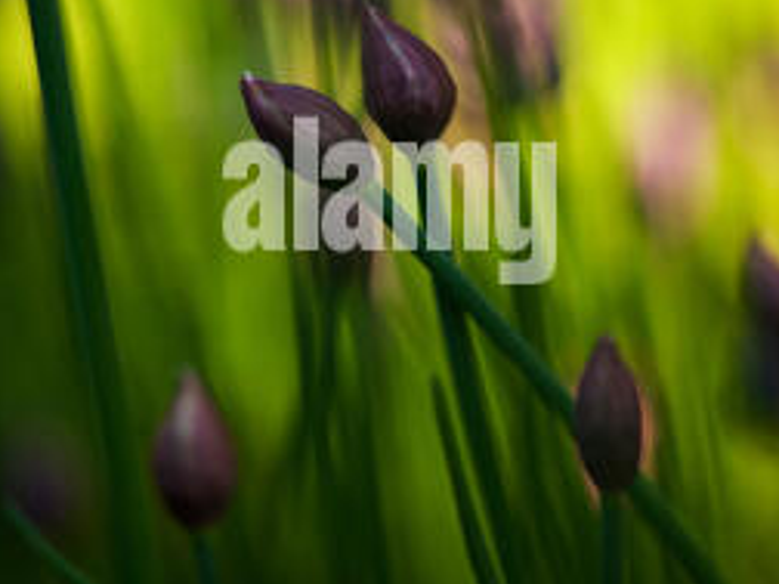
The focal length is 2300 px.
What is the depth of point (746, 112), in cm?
35.2
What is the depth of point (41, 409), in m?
0.376
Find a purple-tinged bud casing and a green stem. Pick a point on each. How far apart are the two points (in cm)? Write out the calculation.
Purple-tinged bud casing: pixel (193, 458), depth ≈ 28.3 cm
Green stem: pixel (480, 437), depth ≈ 27.4 cm
Offset across the image ≈ 3.5 cm
Depth offset = 28.3 − 27.4 = 0.9 cm
Total distance = √(offset across the image² + depth offset²) = √(3.5² + 0.9²) = 3.6 cm
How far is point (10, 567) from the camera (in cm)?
37.8
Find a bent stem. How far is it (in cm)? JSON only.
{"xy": [561, 409], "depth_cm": 25.3}
